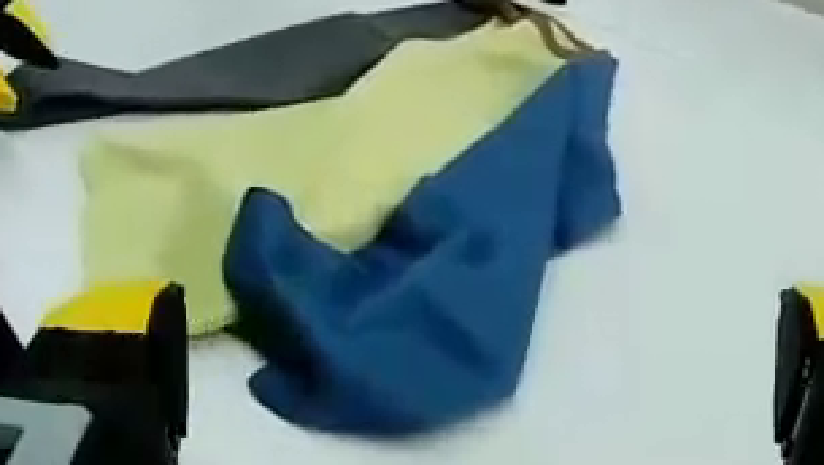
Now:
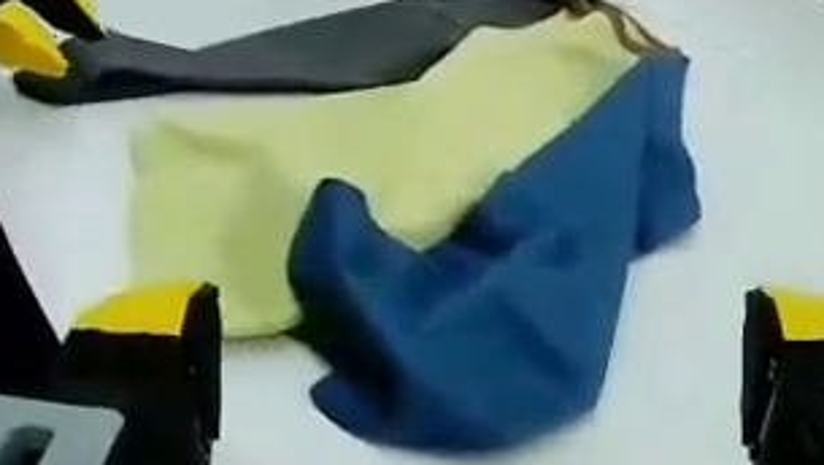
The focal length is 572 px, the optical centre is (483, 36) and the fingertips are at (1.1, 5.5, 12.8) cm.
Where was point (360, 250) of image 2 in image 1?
[285, 252]
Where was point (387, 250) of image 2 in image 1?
[312, 251]
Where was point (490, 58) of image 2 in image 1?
[416, 69]
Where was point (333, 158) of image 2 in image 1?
[262, 169]
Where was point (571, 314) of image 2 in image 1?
[489, 309]
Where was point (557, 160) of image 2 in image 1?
[478, 164]
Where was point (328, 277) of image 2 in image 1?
[256, 278]
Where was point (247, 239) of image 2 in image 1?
[185, 246]
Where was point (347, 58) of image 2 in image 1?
[280, 75]
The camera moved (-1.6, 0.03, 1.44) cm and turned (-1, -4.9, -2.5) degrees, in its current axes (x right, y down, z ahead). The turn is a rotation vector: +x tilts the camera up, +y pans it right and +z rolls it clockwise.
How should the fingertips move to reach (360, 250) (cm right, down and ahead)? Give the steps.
Same point in image 1: (285, 252)
Lens distortion: too large to triangulate
Depth ≈ 16.4 cm
Right of the camera ≈ -3.8 cm
Down from the camera ≈ 6.6 cm
Offset = (right, down, depth) - fingertips = (-3.8, 6.6, 16.4) - (1.1, 5.5, 12.8) = (-4.9, 1.1, 3.6) cm
Between the fingers? no
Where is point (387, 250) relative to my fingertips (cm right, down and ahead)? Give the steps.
Same point in image 1: (312, 251)
Lens distortion: too large to triangulate
Depth ≈ 17.8 cm
Right of the camera ≈ -3.2 cm
Down from the camera ≈ 7.1 cm
Offset = (right, down, depth) - fingertips = (-3.2, 7.1, 17.8) - (1.1, 5.5, 12.8) = (-4.3, 1.6, 5.0) cm
Between the fingers? no
